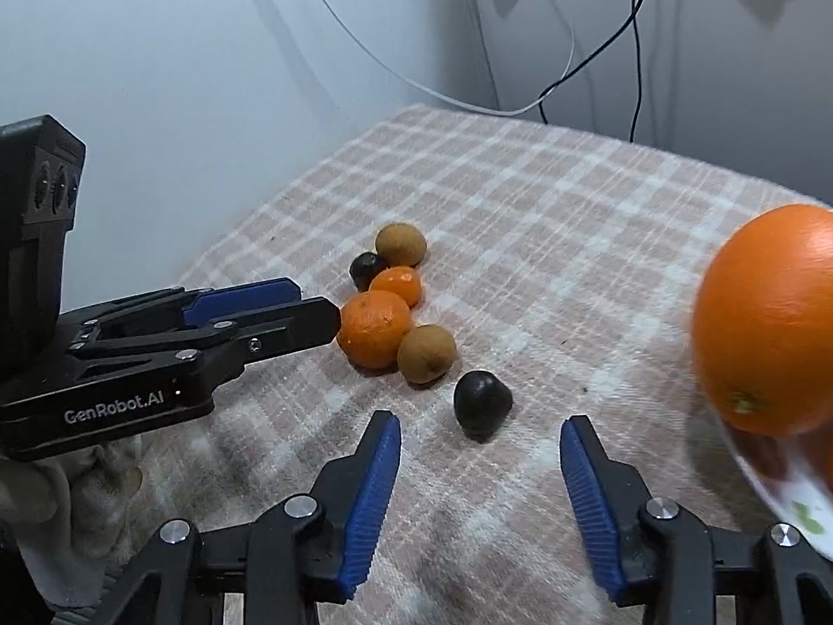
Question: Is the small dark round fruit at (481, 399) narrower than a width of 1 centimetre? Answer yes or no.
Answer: no

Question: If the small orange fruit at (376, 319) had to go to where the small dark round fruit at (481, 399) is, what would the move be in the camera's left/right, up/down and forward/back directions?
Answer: right: 4.8 centimetres, down: 3.0 centimetres, back: 3.2 centimetres

